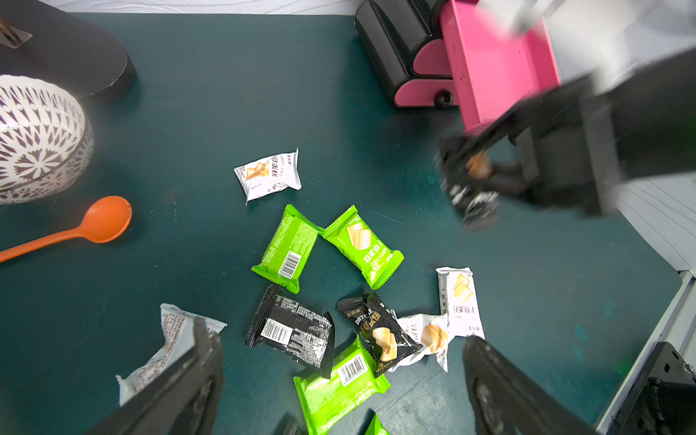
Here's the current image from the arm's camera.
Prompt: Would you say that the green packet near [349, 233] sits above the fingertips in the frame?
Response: Yes.

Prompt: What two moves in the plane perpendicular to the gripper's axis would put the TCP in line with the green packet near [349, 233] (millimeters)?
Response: It's 6 mm to the right and 62 mm down.

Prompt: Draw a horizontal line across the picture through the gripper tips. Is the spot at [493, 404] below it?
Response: Yes.

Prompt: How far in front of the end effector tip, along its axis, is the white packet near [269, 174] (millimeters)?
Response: 208 mm in the pointing direction.

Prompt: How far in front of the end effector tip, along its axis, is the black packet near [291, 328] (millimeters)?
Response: 90 mm in the pointing direction.

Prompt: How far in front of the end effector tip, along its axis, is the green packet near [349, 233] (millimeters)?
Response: 179 mm in the pointing direction.

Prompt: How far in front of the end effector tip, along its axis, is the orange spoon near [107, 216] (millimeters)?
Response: 135 mm in the pointing direction.

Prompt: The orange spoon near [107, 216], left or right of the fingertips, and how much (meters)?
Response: 0.22 m to the left, more or less.

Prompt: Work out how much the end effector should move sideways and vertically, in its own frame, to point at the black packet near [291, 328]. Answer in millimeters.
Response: The sideways and vertical offset from the gripper's axis to the black packet near [291, 328] is 48 mm to the left and 101 mm down.

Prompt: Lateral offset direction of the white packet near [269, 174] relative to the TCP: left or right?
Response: It's left for the white packet near [269, 174].

